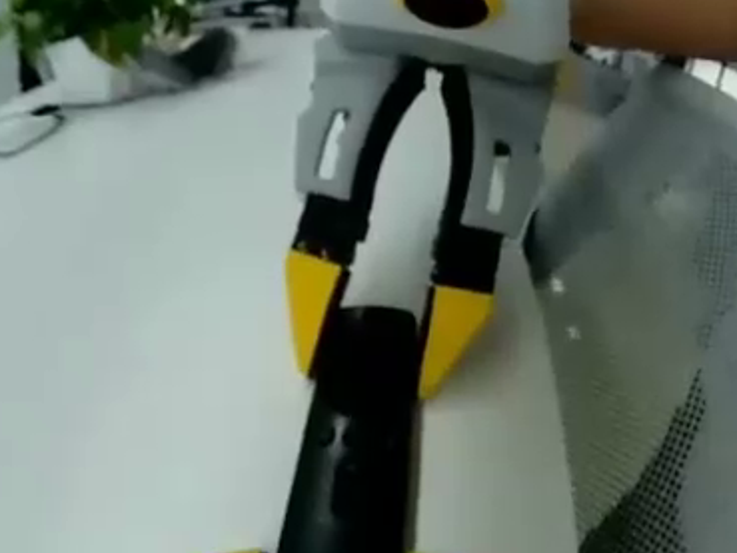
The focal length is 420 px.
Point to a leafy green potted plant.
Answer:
(108, 4)

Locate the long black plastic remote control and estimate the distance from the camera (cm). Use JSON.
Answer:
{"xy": [348, 488], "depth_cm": 11.2}

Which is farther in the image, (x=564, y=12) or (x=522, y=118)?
(x=522, y=118)

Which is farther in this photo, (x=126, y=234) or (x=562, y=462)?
(x=126, y=234)

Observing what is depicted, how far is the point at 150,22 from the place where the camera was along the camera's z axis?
47.9 cm

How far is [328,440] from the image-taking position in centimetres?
12.6

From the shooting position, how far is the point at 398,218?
0.279 metres

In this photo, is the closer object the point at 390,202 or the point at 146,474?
the point at 146,474

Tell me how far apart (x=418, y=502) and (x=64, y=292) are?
22.2 centimetres

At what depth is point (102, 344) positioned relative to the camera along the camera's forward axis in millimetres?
175

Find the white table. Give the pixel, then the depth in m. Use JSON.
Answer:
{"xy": [18, 428], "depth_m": 0.132}

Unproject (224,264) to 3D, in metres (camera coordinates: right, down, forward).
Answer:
(-0.080, -0.008, 0.228)

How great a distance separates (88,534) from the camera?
0.105 m

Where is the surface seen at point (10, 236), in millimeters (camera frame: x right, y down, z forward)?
(-283, -46, 249)

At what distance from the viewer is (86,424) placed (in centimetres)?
14.1

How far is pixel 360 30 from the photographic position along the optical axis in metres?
0.129

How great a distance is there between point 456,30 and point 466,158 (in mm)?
49

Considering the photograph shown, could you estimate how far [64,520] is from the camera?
0.107m

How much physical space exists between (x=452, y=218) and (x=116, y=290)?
181 mm

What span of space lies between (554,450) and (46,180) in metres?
0.467
